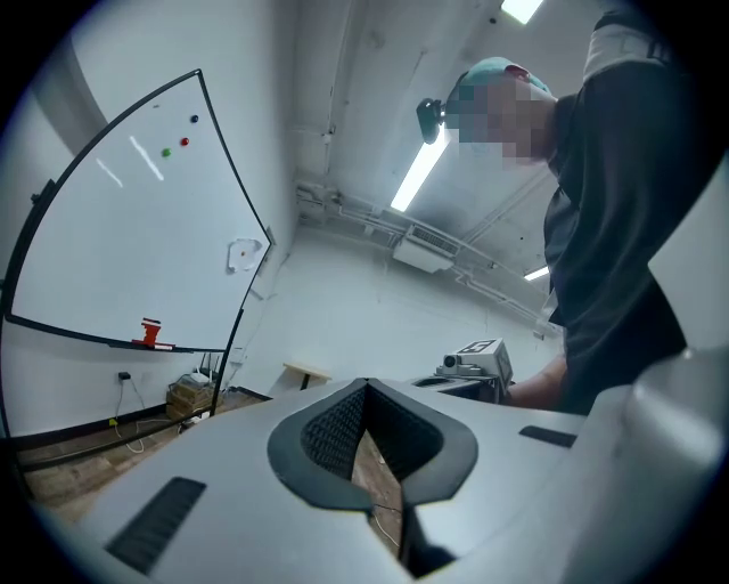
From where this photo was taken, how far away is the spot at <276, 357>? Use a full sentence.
The depth at the spot at <276, 357> is 2.32 m.
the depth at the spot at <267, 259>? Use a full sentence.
From where the picture was taken, the spot at <267, 259> is about 2.21 m away.
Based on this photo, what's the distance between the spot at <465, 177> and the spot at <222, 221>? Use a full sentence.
The Euclidean distance from the spot at <465, 177> to the spot at <222, 221> measures 2.67 m.
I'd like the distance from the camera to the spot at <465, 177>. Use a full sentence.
From where the picture was taken, the spot at <465, 177> is about 1.90 m away.
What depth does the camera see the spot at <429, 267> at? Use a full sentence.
In camera coordinates, the spot at <429, 267> has a depth of 3.13 m.
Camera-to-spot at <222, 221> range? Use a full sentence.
The camera sees the spot at <222, 221> at a depth of 0.71 m.
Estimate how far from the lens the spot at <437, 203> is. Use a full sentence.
The spot at <437, 203> has a depth from the camera of 2.42 m.
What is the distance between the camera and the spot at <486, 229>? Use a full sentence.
The picture puts the spot at <486, 229> at a depth of 2.44 m.
